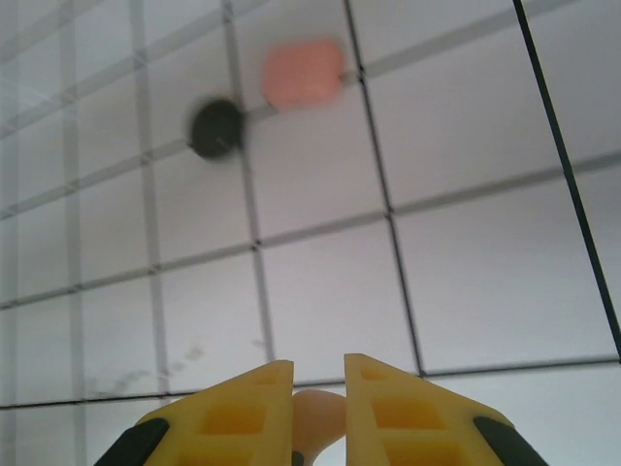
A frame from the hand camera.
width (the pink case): 5.8 centimetres
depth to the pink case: 25.9 centimetres
